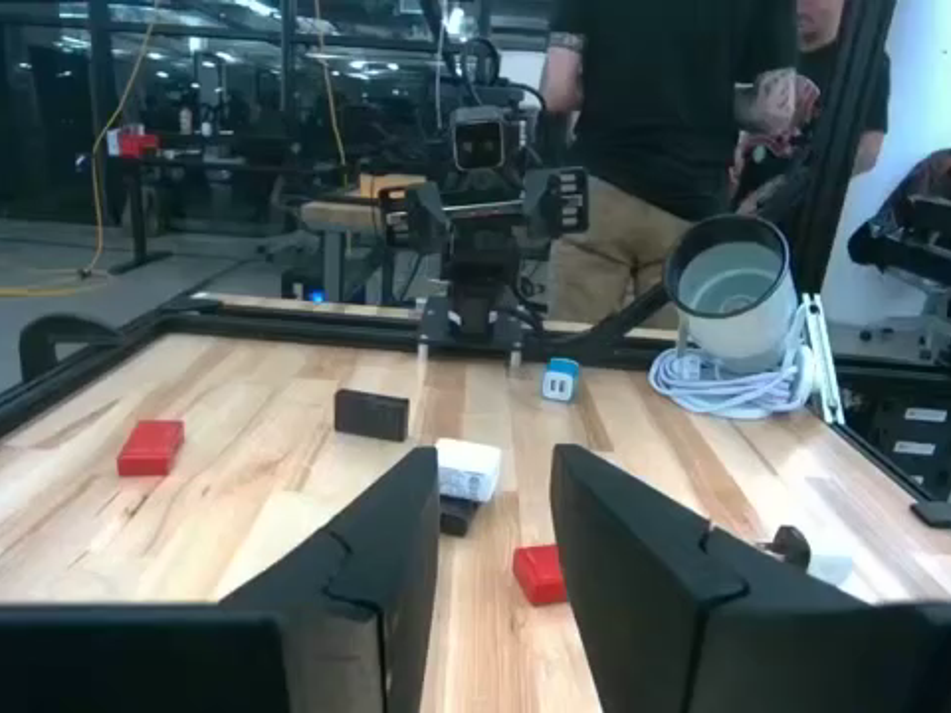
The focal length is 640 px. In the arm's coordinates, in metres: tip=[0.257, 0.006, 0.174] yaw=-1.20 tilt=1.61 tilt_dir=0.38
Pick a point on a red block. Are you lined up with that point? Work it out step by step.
Red block: at (147, 456)
Going straight down, the gripper lands: below the picture
Offset right in the picture: about -0.215 m
Offset up in the picture: about 0.321 m
Picture right, in the arm's axes = (cos(yaw), sin(yaw)) = (cos(-1.20), sin(-1.20)) = (0.362, -0.932)
Picture up, in the arm's axes = (-sin(yaw), cos(yaw)) = (0.932, 0.362)
Move = offset right * picture right + offset up * picture up = -0.215 * (0.362, -0.932) + 0.321 * (0.932, 0.362) = (0.221, 0.317) m
New position = tip + move = (0.257, 0.006) + (0.221, 0.317) = (0.478, 0.323) m
Length of the move = sqrt(0.221^2 + 0.317^2) = 0.386 m
Lined up (within 0.02 m)? 0.386 >= 0.02, so no
